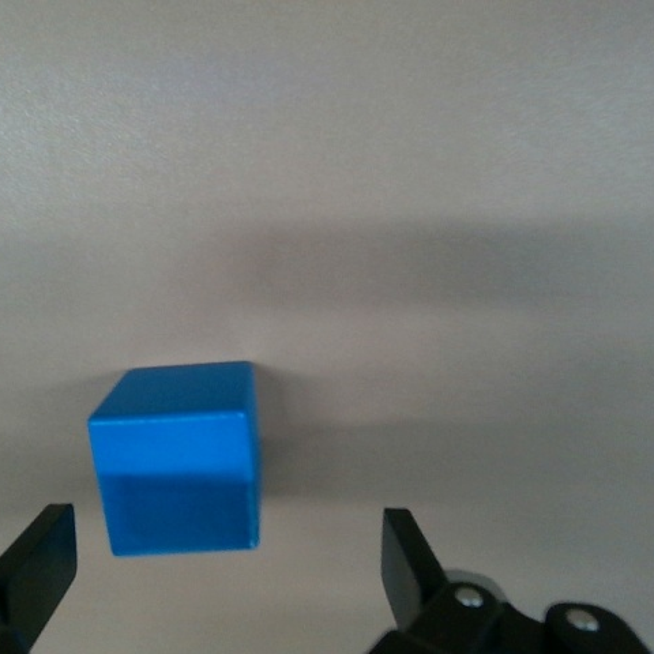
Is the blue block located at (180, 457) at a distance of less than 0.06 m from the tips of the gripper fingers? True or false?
True
